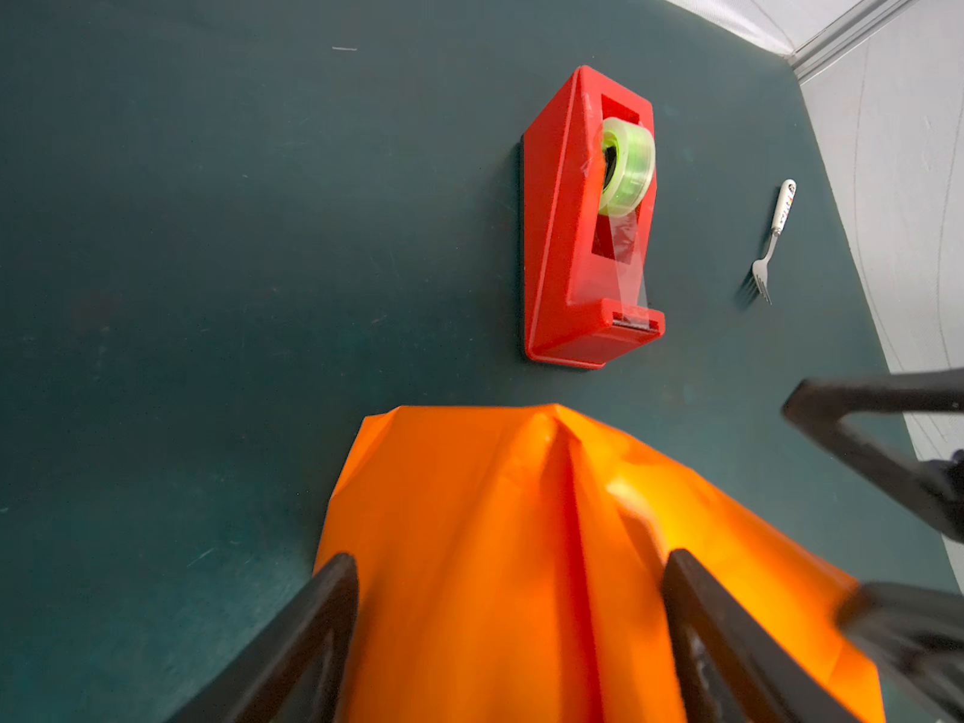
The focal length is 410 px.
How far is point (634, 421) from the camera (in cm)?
28.2
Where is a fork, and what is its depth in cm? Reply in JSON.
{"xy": [789, 184], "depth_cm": 45.3}
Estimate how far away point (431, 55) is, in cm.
26.2
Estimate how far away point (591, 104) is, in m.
0.224
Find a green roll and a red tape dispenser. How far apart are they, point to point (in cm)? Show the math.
Green roll: pixel (629, 141), depth: about 21.0 cm
Red tape dispenser: pixel (588, 141), depth: about 21.9 cm
Offset across the image: about 2.0 cm
Depth offset = 21.9 - 21.0 = 0.9 cm
Total distance = sqrt(offset across the image^2 + depth offset^2) = sqrt(2.0^2 + 0.9^2) = 2.2 cm
